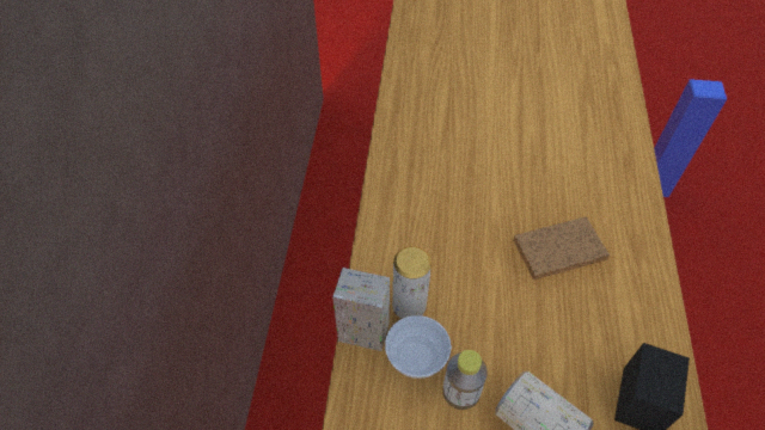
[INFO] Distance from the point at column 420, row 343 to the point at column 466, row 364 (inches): 5.5 inches
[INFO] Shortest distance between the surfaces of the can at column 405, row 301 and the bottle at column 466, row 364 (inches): 4.0 inches
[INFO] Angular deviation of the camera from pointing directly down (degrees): 36°
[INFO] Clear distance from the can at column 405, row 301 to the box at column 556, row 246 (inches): 7.1 inches
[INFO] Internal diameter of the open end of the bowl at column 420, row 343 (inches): 3.5 inches
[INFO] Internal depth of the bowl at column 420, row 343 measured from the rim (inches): 1.7 inches
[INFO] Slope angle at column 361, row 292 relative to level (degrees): 0°
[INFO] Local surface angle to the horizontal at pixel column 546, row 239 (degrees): 0°
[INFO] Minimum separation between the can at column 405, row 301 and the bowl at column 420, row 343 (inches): 0.6 inches
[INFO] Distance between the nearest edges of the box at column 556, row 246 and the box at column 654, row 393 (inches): 6.9 inches
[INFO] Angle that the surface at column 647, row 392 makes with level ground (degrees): 0°
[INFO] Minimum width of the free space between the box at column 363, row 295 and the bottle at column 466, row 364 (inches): 4.1 inches
